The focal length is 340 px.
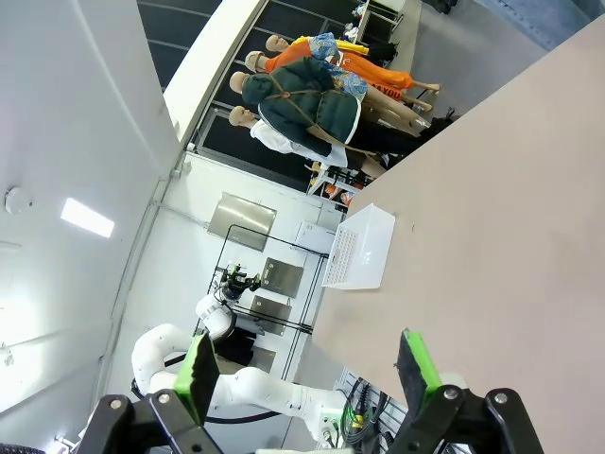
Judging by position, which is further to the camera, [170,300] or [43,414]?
[170,300]

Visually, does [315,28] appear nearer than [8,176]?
No

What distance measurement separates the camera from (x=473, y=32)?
93.07 inches

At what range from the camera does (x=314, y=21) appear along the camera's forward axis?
4836 mm

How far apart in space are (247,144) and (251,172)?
17.02 inches

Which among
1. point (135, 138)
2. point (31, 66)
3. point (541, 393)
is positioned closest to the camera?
point (541, 393)

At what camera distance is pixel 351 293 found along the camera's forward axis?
1.000 metres

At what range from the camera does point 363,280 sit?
0.851 metres

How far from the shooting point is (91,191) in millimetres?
2332

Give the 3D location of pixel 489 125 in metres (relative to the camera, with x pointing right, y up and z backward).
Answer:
(0.347, 0.214, -0.556)

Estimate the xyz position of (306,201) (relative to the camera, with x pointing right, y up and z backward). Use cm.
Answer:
(3.5, 49.8, -453.8)

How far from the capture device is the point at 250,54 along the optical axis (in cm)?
223.9

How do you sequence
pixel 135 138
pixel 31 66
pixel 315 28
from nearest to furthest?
pixel 31 66, pixel 135 138, pixel 315 28

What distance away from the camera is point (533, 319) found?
0.342 m

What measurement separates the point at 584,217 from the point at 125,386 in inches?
181.97

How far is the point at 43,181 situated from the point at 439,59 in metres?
3.552

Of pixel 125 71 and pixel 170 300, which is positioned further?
pixel 170 300

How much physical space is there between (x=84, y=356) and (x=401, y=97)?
3980mm

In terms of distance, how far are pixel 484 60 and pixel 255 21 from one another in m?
3.927

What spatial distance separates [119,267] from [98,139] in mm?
1727

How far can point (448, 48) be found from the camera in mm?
2801

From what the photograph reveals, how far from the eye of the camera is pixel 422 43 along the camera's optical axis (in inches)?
141.48

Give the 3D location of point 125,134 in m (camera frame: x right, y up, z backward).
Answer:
(-1.527, 0.895, -2.573)
